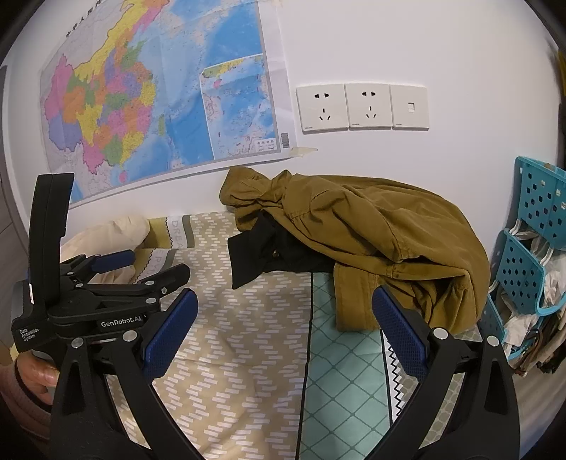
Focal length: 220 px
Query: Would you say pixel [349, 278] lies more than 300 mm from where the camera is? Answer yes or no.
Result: No.
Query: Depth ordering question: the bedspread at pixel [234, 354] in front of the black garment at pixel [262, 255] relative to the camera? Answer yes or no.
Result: Yes.
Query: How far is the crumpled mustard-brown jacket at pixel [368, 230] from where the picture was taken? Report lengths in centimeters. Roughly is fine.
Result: Approx. 21 cm.
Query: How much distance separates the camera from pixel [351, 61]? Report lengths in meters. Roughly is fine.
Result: Approx. 0.29 m.
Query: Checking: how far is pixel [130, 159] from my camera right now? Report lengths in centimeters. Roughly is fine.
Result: Approx. 42 cm.
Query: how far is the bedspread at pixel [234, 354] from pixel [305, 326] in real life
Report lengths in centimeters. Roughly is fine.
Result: Approx. 9 cm.
